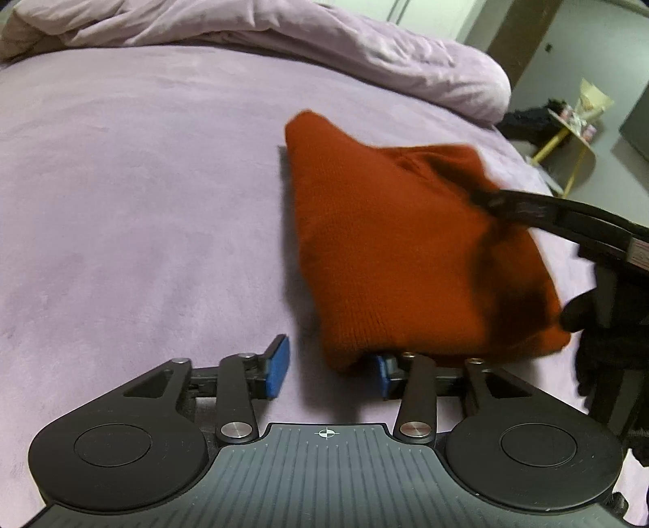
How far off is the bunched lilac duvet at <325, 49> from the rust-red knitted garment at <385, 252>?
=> They're about 639 millimeters apart.
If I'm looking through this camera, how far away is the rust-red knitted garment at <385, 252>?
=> Around 149 millimeters.
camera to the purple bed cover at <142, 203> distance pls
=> Close to 199 millimeters.
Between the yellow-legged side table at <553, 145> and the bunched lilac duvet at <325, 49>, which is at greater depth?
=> the yellow-legged side table
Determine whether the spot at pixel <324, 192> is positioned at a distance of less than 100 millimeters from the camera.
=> no
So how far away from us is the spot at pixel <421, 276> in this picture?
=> Estimated at 147 millimeters.
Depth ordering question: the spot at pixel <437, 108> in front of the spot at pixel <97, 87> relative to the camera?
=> no
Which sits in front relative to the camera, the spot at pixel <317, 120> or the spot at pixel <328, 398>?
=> The spot at pixel <328, 398> is closest.
